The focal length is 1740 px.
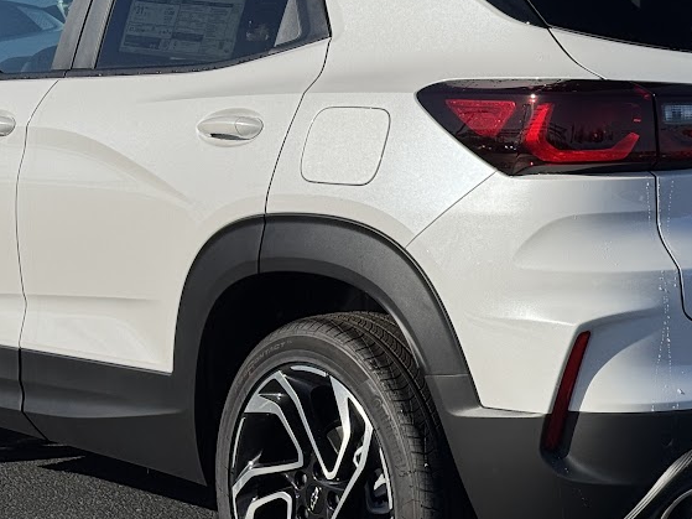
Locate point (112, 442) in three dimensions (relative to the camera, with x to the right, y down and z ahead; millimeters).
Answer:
(-590, 462, 4454)

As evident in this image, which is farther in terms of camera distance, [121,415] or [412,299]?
[121,415]

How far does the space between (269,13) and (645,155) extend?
3.69ft

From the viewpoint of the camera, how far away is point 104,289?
438 centimetres

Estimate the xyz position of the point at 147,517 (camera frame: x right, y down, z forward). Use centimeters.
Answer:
(-59, 77, 526)

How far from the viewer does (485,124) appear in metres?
3.48

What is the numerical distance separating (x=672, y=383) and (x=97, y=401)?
1.68 metres

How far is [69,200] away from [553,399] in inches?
62.7

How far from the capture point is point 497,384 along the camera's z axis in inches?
136

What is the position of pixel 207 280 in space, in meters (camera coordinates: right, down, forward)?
(-0.32, 0.05, 4.04)

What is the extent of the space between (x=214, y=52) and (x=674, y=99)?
1.26 metres

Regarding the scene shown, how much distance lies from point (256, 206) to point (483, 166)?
65 cm

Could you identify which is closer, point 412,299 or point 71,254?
point 412,299

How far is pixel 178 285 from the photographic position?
4145 mm

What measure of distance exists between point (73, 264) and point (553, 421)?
156 cm

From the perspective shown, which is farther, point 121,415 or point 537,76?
point 121,415

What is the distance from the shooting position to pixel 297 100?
3879mm

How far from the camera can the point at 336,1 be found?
13.0 feet

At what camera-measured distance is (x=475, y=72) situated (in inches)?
140

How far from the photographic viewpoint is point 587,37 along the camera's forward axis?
3.53 meters

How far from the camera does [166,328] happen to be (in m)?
4.21
